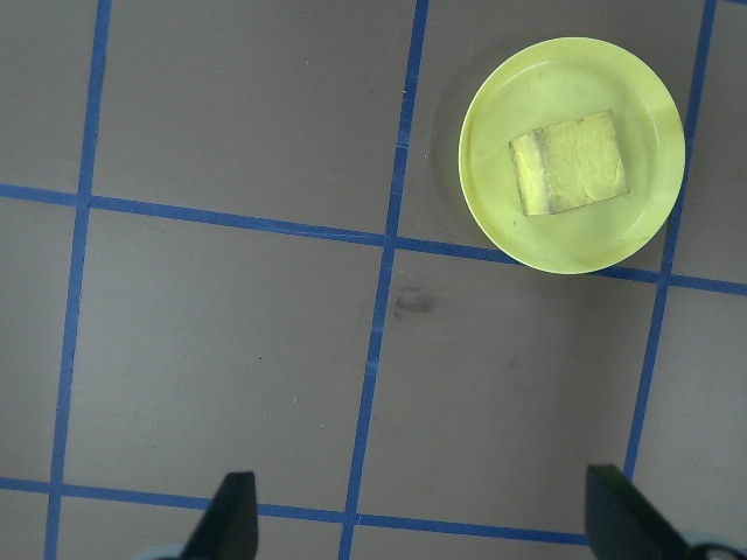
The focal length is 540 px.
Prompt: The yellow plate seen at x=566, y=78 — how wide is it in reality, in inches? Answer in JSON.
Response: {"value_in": 7.2}

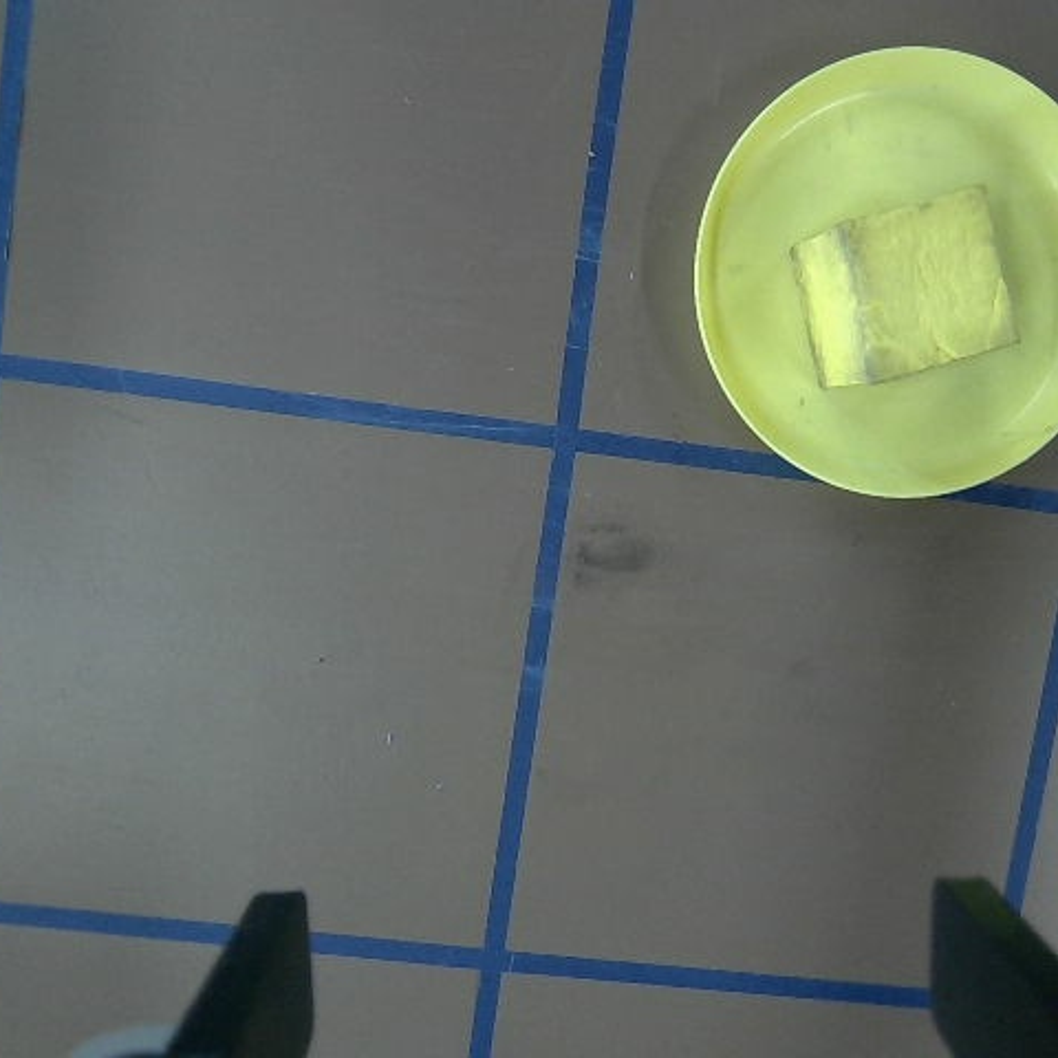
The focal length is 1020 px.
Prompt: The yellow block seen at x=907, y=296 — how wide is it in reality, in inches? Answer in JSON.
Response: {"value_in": 2.9}

